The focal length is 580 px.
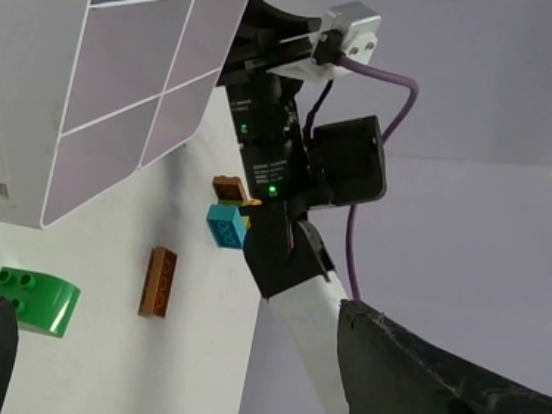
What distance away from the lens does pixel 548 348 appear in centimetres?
86.2

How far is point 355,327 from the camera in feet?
0.44

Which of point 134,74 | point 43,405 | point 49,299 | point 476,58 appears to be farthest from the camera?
point 476,58

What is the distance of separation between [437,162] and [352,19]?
610 mm

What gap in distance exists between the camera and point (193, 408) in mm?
670

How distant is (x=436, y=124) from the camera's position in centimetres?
90.4

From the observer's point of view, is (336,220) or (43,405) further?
(336,220)

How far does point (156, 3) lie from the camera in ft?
0.87

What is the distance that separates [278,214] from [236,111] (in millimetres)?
96

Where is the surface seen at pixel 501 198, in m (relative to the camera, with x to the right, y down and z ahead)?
(0.346, -0.012, 0.955)

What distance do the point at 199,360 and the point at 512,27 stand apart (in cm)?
51.4

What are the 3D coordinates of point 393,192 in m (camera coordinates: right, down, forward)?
(0.191, -0.023, 0.994)

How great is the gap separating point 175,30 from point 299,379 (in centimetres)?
70.9

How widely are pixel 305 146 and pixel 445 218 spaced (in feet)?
1.69

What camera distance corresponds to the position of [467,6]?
2.186 ft

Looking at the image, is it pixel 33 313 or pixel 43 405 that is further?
pixel 43 405

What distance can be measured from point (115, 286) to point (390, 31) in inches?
18.04

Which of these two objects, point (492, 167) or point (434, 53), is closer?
point (434, 53)

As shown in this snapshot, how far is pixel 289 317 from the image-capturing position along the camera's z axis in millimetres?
495

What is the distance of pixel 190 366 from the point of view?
0.65m

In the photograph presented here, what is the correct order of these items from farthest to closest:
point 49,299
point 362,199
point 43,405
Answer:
point 362,199 > point 43,405 > point 49,299

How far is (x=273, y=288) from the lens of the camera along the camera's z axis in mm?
496

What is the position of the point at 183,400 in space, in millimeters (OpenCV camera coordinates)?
(-105, 219, 635)
